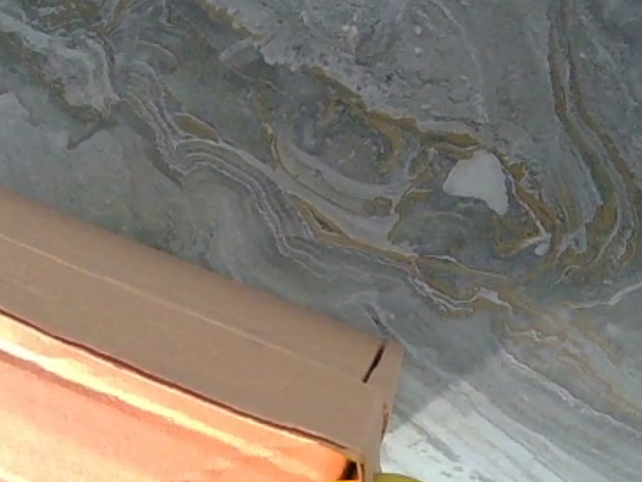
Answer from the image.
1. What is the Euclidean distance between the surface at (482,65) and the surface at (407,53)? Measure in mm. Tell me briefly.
The distance is about 25 mm.
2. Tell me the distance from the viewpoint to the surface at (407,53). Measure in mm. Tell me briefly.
That's 226 mm.
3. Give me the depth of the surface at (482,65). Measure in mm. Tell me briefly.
Roughly 223 mm from the viewpoint.
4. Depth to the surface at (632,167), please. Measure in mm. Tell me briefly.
Roughly 215 mm.
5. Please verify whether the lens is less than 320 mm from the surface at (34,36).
Yes.
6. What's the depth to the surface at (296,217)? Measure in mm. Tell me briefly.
223 mm or so.
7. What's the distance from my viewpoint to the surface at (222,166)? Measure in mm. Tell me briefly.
227 mm, roughly.
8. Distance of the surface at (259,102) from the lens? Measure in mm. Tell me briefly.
228 mm, roughly.
